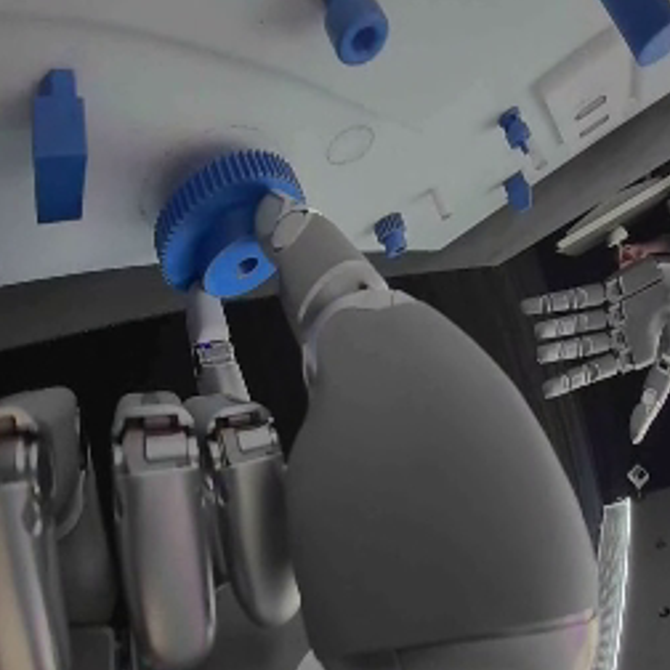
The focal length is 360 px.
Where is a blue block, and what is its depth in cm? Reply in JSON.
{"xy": [57, 107], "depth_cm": 6.4}
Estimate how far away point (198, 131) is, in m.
0.109
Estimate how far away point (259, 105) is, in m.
0.109
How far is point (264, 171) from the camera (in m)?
0.126
